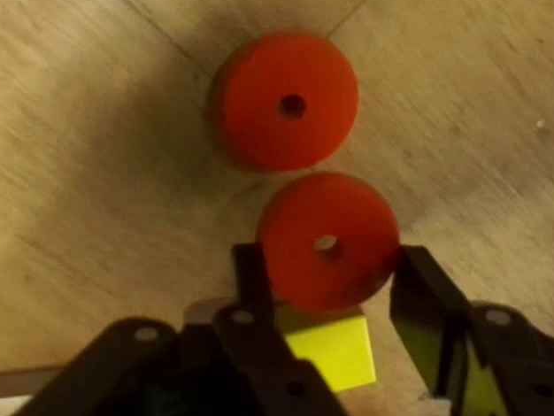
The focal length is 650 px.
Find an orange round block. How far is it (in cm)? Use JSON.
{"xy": [322, 204], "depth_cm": 16.0}
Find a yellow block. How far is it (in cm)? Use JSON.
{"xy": [341, 358], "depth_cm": 19.9}
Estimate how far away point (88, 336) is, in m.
0.209
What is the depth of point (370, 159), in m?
0.188
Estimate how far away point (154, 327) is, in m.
0.121
